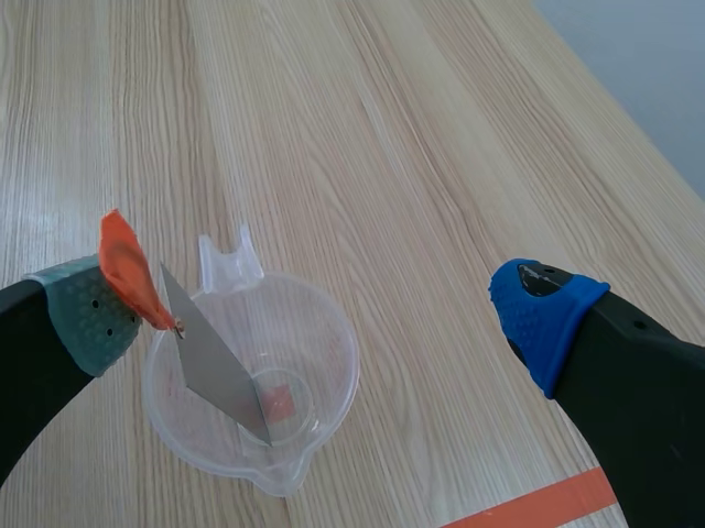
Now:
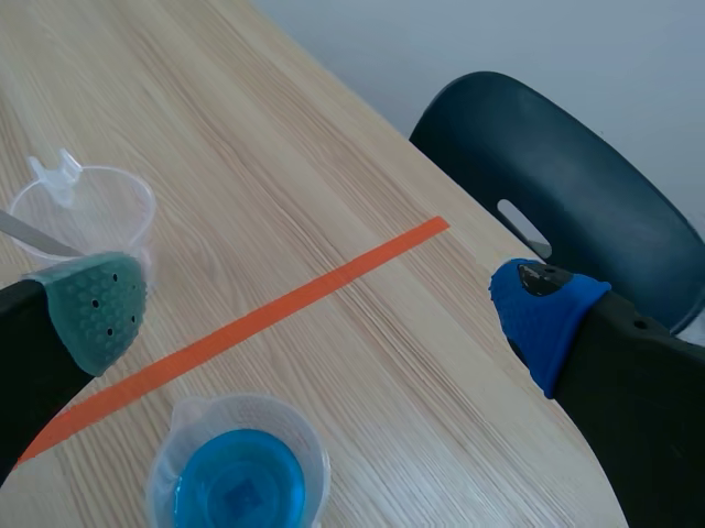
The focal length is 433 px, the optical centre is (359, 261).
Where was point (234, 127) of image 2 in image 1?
[467, 174]
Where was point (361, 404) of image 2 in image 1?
out of view
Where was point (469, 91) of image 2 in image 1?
out of view
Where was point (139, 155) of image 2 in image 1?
[337, 202]
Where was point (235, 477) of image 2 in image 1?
out of view
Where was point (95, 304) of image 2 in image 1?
on the gripper
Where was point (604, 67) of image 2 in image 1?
out of view
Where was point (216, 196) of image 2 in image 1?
[428, 290]
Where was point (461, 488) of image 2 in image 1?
out of view
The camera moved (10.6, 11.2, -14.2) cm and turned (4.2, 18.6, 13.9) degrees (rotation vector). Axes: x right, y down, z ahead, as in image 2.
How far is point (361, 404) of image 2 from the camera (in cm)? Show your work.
In image 1: out of view, so can't triangulate
Depth by eye ~ 35.3 cm
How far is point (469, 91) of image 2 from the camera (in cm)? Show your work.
In image 1: out of view, so can't triangulate
Depth by eye ~ 61.0 cm
